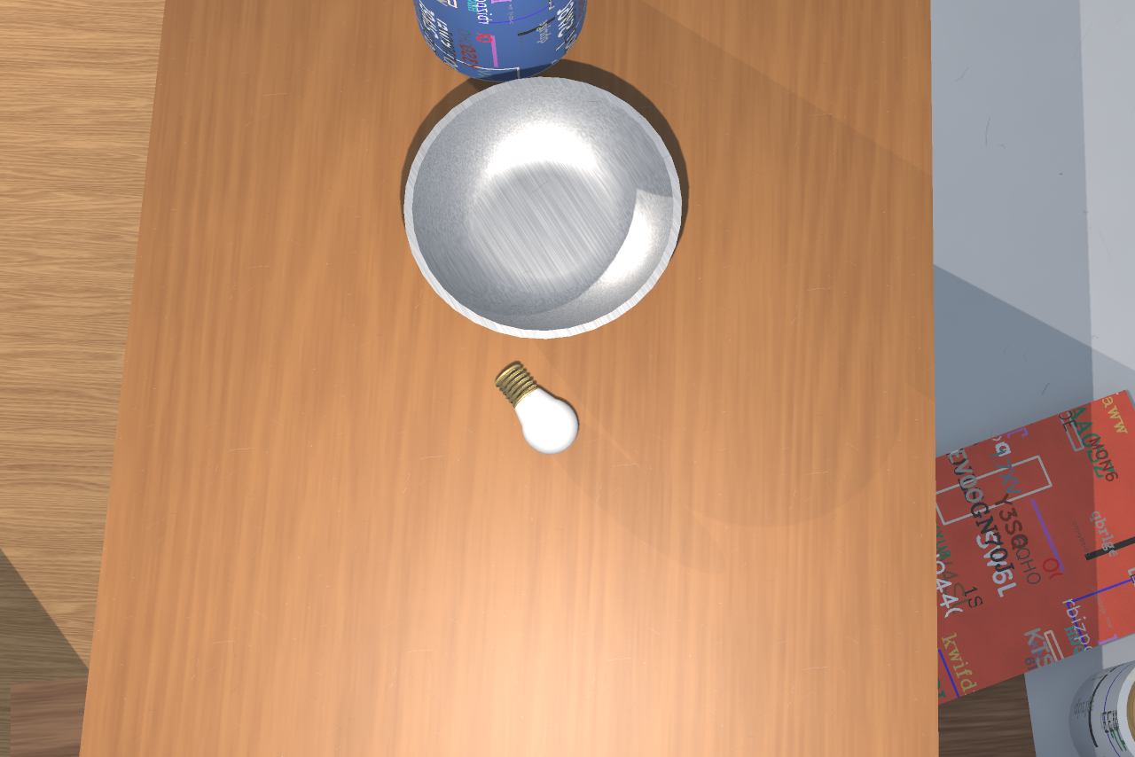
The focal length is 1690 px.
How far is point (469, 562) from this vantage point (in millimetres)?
601

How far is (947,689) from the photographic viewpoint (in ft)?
3.187

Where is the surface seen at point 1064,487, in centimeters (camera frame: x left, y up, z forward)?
(-29.5, -6.4, 100.0)

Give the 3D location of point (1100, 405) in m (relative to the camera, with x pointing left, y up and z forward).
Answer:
(-0.320, -0.016, 1.013)

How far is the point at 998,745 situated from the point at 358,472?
0.520 m

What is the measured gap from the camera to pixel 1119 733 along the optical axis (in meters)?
0.884

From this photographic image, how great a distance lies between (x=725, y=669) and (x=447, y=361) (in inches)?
5.90

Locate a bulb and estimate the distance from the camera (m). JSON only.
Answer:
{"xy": [538, 412], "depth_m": 0.595}

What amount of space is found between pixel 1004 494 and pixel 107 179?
1086mm

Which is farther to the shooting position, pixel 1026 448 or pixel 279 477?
pixel 1026 448

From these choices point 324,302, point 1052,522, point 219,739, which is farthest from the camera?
point 1052,522

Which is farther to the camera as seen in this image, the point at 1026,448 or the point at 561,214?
the point at 1026,448

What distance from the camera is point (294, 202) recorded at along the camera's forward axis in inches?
25.02

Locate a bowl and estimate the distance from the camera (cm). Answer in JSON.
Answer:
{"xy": [543, 207], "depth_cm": 63.0}

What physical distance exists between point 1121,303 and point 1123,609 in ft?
0.626

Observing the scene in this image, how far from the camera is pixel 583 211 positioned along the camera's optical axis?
0.629m

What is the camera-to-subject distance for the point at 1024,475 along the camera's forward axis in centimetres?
100.2

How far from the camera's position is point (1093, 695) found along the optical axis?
0.934 meters

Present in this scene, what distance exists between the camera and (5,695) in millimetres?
1618
